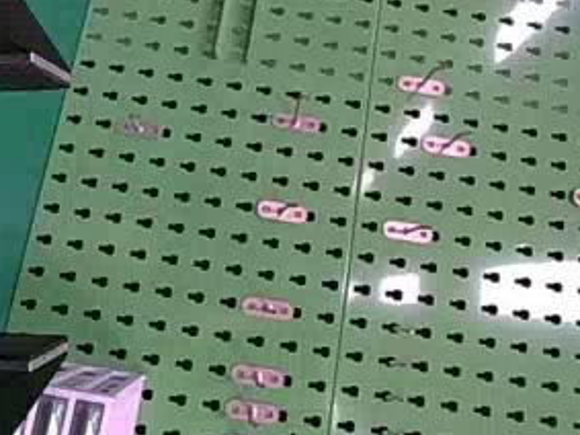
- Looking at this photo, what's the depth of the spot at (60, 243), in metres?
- 0.666m
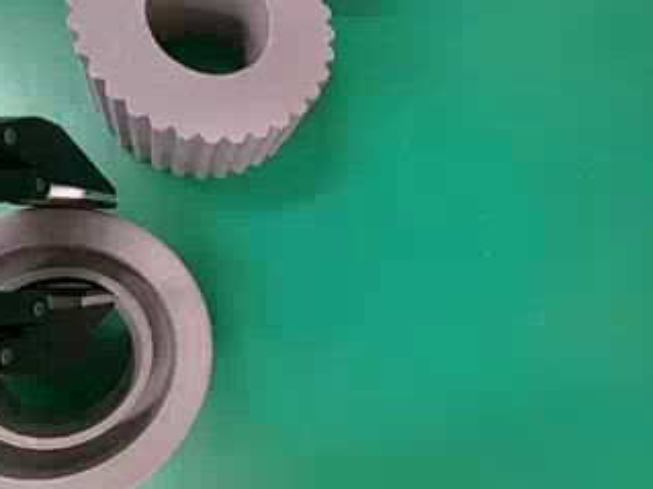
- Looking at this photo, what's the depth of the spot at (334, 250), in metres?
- 0.237m
